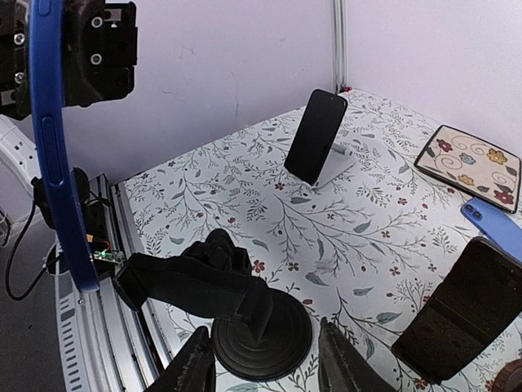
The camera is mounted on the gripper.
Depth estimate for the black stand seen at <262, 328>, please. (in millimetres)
105 millimetres.
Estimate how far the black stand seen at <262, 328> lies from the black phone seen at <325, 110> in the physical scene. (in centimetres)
The distance is about 37.2 centimetres.
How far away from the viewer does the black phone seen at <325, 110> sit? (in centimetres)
41.3 centimetres, roughly.
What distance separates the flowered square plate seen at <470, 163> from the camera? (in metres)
Its depth is about 0.440 metres.
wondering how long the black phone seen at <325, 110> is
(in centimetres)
Around 14.5 centimetres, longest side.
